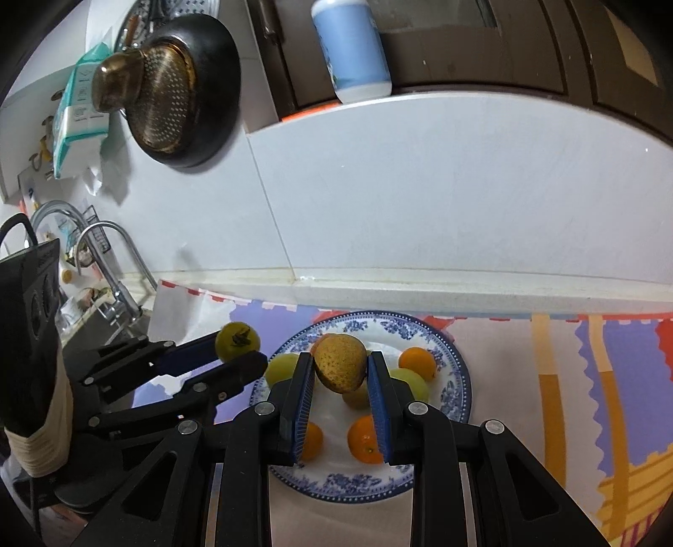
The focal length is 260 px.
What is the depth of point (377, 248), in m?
0.29
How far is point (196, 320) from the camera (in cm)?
39.7
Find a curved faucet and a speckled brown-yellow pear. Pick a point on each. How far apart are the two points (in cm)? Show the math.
Curved faucet: at (120, 293), depth: about 46.6 cm
Speckled brown-yellow pear: at (340, 356), depth: about 10.8 cm
Gap in the image plane: about 53.9 cm
Depth gap = 46.6 - 10.8 = 35.8 cm
Straight-line distance = sqrt(gap in the image plane^2 + depth gap^2) = sqrt(53.9^2 + 35.8^2) = 64.7 cm
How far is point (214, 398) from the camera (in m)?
0.11
